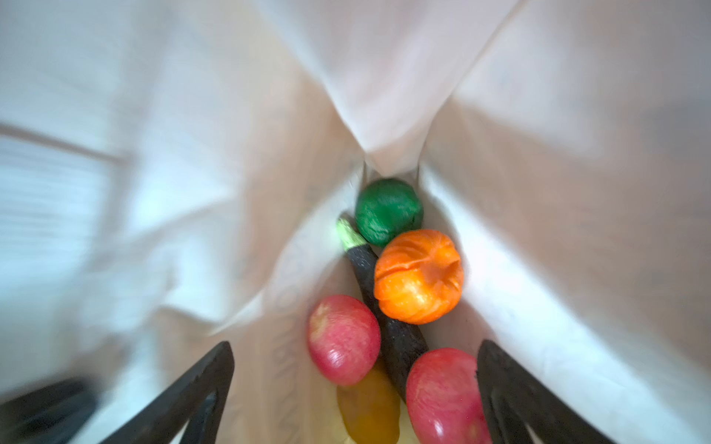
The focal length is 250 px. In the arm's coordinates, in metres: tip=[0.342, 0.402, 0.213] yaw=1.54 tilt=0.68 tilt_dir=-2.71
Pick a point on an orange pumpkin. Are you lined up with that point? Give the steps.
Orange pumpkin: at (418, 267)
Where the gripper would land, going straight down: (394, 304)
Error right in the picture ~ 0.019 m
Error up in the picture ~ 0.027 m
Picture right, in the arm's axes = (cos(yaw), sin(yaw)) = (cos(1.54), sin(1.54)) = (0.031, 1.000)
Picture up, in the arm's axes = (-sin(yaw), cos(yaw)) = (-1.000, 0.031)
Move = error right * picture right + error up * picture up = 0.019 * (0.031, 1.000) + 0.027 * (-1.000, 0.031) = (-0.026, 0.020) m
Target = tip + move = (0.342, 0.402) + (-0.026, 0.020) = (0.316, 0.422) m
Length of the move = sqrt((-0.026)**2 + 0.020**2) = 0.033 m
Lined up (within 0.02 m)? 0.033 >= 0.02, so no
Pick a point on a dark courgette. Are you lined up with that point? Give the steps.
Dark courgette: at (403, 346)
Where the gripper would land, going straight down: (394, 304)
Error right in the picture ~ 0.002 m
Error up in the picture ~ -0.037 m
Picture right, in the arm's axes = (cos(yaw), sin(yaw)) = (cos(1.54), sin(1.54)) = (0.031, 1.000)
Picture up, in the arm's axes = (-sin(yaw), cos(yaw)) = (-1.000, 0.031)
Move = error right * picture right + error up * picture up = 0.002 * (0.031, 1.000) + (-0.037) * (-1.000, 0.031) = (0.037, 0.001) m
Target = tip + move = (0.342, 0.402) + (0.037, 0.001) = (0.379, 0.403) m
Length of the move = sqrt(0.037**2 + 0.001**2) = 0.037 m
Lined up (within 0.02 m)? 0.037 >= 0.02, so no
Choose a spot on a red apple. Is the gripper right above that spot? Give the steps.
Red apple: at (344, 330)
Where the gripper would land, going straight down: (394, 304)
Error right in the picture ~ -0.038 m
Error up in the picture ~ -0.019 m
Picture right, in the arm's axes = (cos(yaw), sin(yaw)) = (cos(1.54), sin(1.54)) = (0.031, 1.000)
Picture up, in the arm's axes = (-sin(yaw), cos(yaw)) = (-1.000, 0.031)
Move = error right * picture right + error up * picture up = -0.038 * (0.031, 1.000) + (-0.019) * (-1.000, 0.031) = (0.018, -0.039) m
Target = tip + move = (0.342, 0.402) + (0.018, -0.039) = (0.360, 0.363) m
Length of the move = sqrt(0.018**2 + (-0.039)**2) = 0.043 m
Lined up (within 0.02 m)? 0.043 >= 0.02, so no
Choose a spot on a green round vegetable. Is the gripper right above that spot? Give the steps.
Green round vegetable: at (389, 207)
Where the gripper would land, going straight down: (394, 304)
Error right in the picture ~ -0.009 m
Error up in the picture ~ 0.076 m
Picture right, in the arm's axes = (cos(yaw), sin(yaw)) = (cos(1.54), sin(1.54)) = (0.031, 1.000)
Picture up, in the arm's axes = (-sin(yaw), cos(yaw)) = (-1.000, 0.031)
Move = error right * picture right + error up * picture up = -0.009 * (0.031, 1.000) + 0.076 * (-1.000, 0.031) = (-0.076, -0.007) m
Target = tip + move = (0.342, 0.402) + (-0.076, -0.007) = (0.266, 0.395) m
Length of the move = sqrt((-0.076)**2 + (-0.007)**2) = 0.076 m
Lined up (within 0.02 m)? 0.076 >= 0.02, so no
